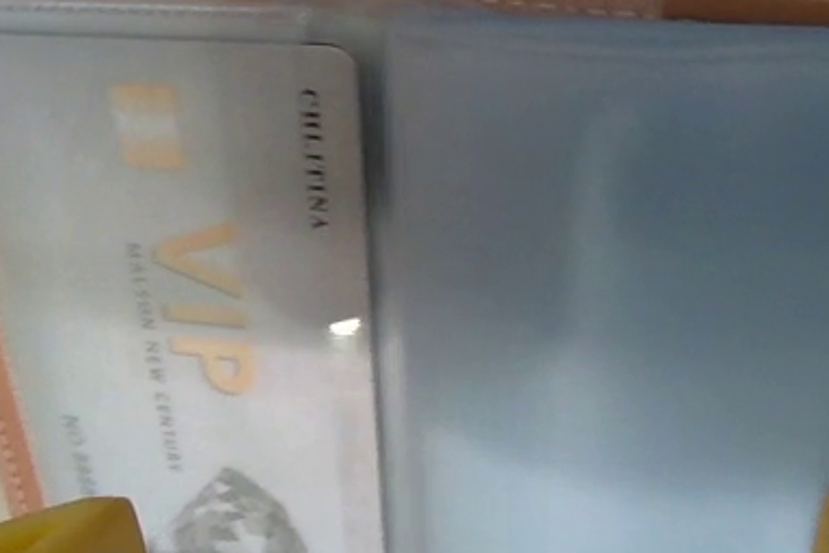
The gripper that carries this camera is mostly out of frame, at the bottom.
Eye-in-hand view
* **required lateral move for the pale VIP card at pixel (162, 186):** left
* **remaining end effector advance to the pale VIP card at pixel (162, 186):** 3.0 cm
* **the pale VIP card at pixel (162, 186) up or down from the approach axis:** up
